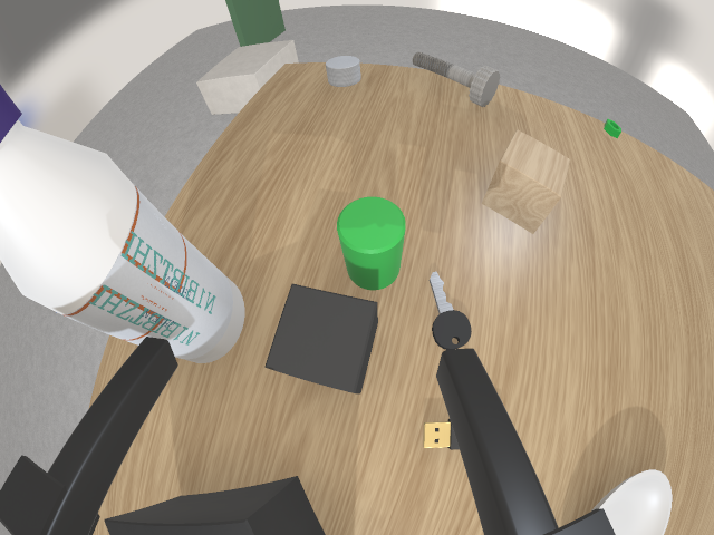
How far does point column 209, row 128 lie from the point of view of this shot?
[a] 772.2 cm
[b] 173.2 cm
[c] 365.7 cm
[b] 173.2 cm
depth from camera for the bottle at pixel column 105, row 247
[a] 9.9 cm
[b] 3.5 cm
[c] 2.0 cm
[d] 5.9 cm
[d] 5.9 cm
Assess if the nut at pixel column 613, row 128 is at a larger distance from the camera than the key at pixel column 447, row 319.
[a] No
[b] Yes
[b] Yes
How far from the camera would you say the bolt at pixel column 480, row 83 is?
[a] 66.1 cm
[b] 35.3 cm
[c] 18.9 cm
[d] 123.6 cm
[c] 18.9 cm
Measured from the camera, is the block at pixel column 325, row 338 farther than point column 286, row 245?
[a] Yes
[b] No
[b] No
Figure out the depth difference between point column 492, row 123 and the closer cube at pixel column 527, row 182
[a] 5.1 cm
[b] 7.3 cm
[b] 7.3 cm
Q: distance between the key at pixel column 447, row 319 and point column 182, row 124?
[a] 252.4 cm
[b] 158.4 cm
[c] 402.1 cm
[a] 252.4 cm
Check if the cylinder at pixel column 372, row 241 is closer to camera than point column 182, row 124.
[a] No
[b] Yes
[b] Yes
